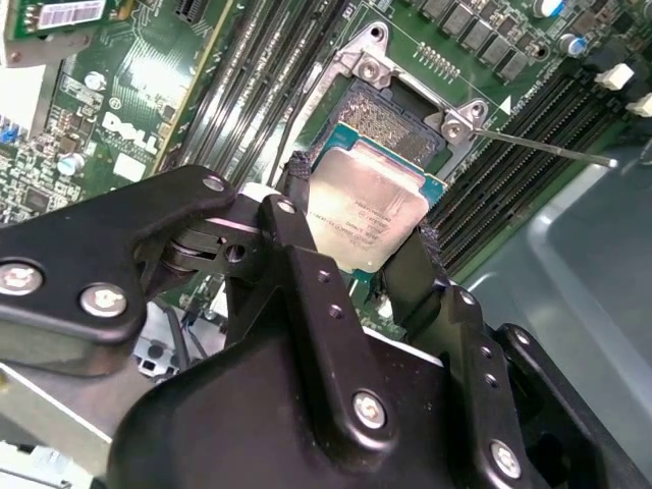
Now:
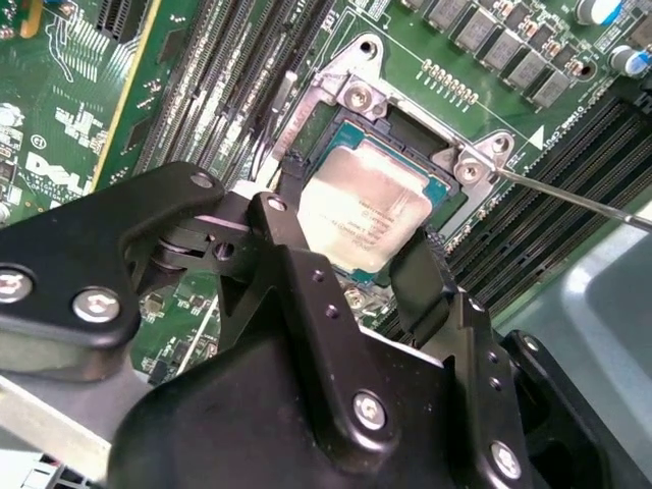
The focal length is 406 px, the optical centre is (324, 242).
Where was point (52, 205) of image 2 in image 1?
[119, 156]
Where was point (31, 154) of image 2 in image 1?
[108, 113]
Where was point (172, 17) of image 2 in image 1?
[238, 6]
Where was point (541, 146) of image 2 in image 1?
[509, 112]
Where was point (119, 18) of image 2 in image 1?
[193, 6]
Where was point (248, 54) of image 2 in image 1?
[286, 35]
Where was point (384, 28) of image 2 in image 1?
[389, 17]
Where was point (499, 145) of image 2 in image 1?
[477, 110]
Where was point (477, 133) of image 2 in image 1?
[459, 101]
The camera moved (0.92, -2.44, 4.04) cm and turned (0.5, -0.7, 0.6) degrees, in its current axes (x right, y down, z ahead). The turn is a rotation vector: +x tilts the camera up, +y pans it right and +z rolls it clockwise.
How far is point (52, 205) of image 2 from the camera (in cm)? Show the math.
Same point in image 1: (119, 156)
Lens distortion: small
Without the rotation = (119, 156) rotated by (-0.5, 0.7, -0.6) degrees = (125, 162)
Shift in x = 125 − 52 = 73 px
Pixels from centre = 125 − 324 = -199 px
Depth = (focal length × move right − pixels from centre × move ahead) / shift = (406 × 0.92 − (-199) × 4.04) / 73 = (373.52 − (-803.96)) / 73 = 1177.48 / 73 = 16.1 cm
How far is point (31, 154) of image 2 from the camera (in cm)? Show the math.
Same point in image 1: (108, 113)
Lens distortion: small
Without the rotation = (108, 113) rotated by (-0.5, 0.7, -0.6) degrees = (114, 120)
Shift in x = 114 − 31 = 83 px
Pixels from centre = 114 − 324 = -210 px
Depth = (focal length × move right − pixels from centre × move ahead) / shift = (406 × 0.92 − (-210) × 4.04) / 83 = (373.52 − (-848.4)) / 83 = 1221.92 / 83 = 14.7 cm
